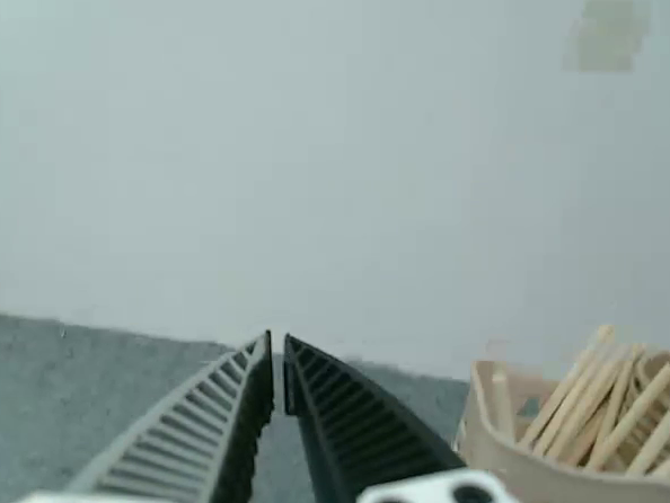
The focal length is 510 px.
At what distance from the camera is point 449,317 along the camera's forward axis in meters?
0.533

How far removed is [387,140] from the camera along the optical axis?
1.465 feet

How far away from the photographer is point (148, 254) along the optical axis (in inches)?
19.94

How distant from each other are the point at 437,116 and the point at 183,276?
0.944 feet

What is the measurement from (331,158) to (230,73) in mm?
110

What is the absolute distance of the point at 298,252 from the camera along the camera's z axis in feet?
1.667

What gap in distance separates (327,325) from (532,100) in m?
0.286

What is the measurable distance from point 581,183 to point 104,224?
0.439 meters

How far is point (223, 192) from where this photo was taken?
0.479 meters

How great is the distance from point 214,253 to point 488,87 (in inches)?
11.46

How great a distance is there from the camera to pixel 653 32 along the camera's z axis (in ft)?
1.279

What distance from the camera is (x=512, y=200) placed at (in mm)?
467

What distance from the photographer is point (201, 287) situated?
52.0cm

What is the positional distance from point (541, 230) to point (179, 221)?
1.118 feet

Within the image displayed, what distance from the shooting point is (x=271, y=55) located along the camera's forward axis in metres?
0.414

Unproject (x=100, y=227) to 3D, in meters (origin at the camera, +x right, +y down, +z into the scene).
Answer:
(-0.228, -0.024, 0.495)

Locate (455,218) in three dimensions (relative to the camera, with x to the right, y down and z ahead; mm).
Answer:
(111, -31, 482)

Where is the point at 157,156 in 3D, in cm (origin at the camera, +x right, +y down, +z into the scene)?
(-16.1, -8.6, 46.1)
